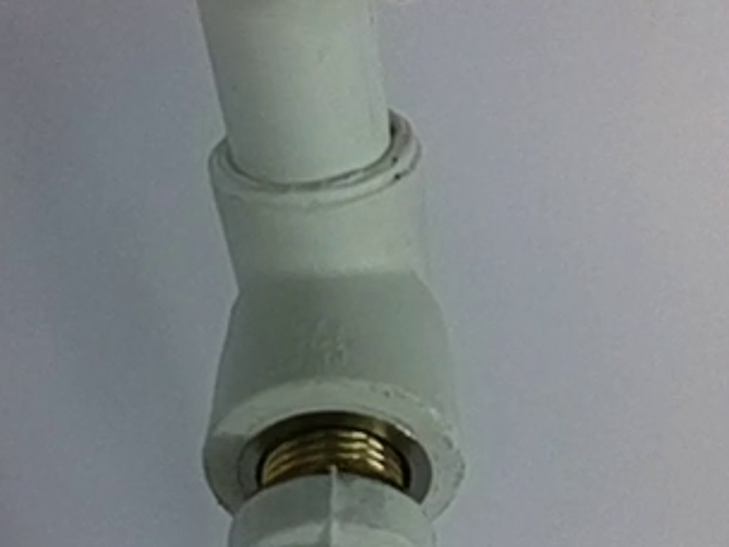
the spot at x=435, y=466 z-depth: 112 mm
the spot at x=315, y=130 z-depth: 118 mm
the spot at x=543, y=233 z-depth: 609 mm
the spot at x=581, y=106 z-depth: 592 mm
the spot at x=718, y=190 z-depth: 609 mm
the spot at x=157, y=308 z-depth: 608 mm
